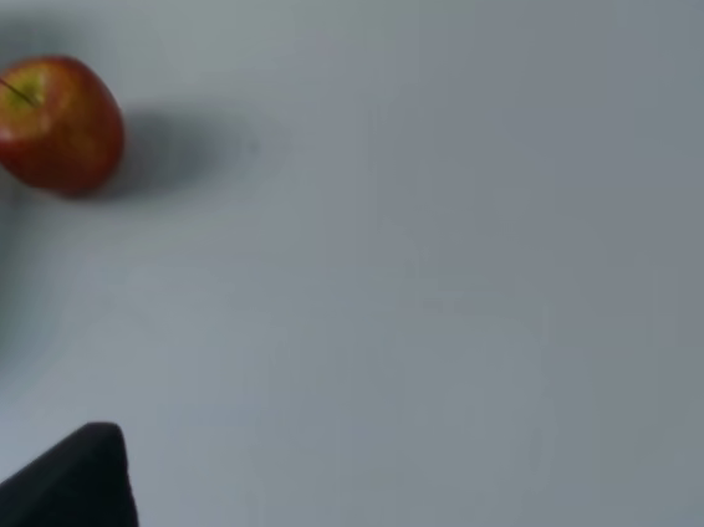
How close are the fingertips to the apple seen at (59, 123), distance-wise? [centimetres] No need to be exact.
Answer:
40 centimetres
